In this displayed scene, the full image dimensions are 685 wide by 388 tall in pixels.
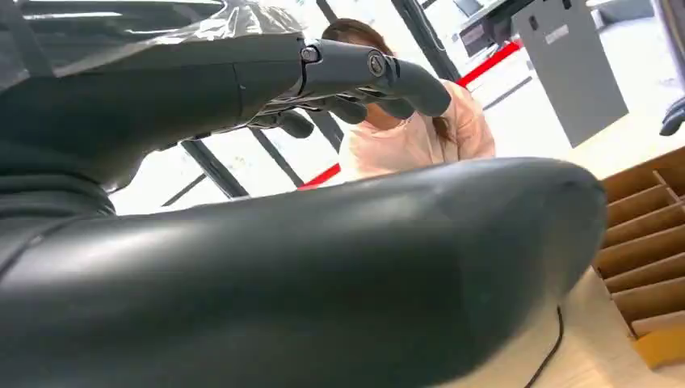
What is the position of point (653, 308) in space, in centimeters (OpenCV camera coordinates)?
(29.6, 10.9, 33.3)

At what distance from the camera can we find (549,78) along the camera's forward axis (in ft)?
3.945

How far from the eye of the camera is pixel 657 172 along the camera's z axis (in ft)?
1.261

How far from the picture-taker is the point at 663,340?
1.044 feet

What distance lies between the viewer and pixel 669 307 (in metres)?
0.327

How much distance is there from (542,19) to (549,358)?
3.703 ft

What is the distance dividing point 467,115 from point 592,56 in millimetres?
555

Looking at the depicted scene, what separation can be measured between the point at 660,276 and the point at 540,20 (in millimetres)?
1081

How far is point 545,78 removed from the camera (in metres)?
1.204

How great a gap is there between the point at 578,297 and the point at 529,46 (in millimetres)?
1016

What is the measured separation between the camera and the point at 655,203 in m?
0.372

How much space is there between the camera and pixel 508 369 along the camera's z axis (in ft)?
1.421

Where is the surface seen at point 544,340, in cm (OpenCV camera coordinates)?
(24.5, 18.2, 43.0)

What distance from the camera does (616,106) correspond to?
1211 millimetres

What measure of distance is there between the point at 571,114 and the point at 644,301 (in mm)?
1126

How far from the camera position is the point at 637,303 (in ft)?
1.102

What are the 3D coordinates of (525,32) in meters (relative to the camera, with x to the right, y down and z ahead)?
(0.593, -0.548, 1.150)

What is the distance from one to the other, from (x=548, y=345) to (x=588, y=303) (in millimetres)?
74
